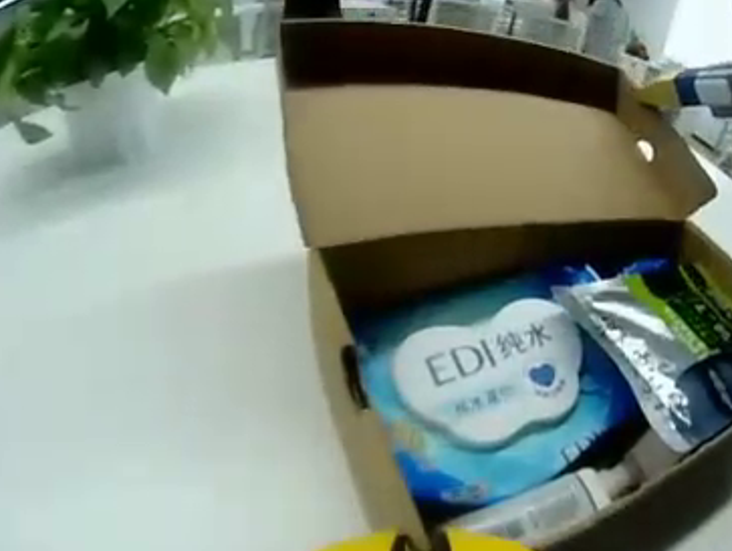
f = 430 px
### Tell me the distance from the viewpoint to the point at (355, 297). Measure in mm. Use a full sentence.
The point at (355, 297) has a depth from the camera of 229 mm.

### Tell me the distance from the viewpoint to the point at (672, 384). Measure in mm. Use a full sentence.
The point at (672, 384) has a depth from the camera of 169 mm.

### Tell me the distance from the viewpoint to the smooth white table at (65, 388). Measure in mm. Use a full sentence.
The smooth white table at (65, 388) has a depth from the camera of 237 mm.

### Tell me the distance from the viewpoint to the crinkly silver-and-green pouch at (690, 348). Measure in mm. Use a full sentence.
The crinkly silver-and-green pouch at (690, 348) has a depth from the camera of 190 mm.

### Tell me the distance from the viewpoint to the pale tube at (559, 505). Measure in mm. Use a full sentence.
The pale tube at (559, 505) has a depth from the camera of 163 mm.

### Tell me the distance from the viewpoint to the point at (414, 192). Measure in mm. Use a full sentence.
The point at (414, 192) has a depth from the camera of 230 mm.

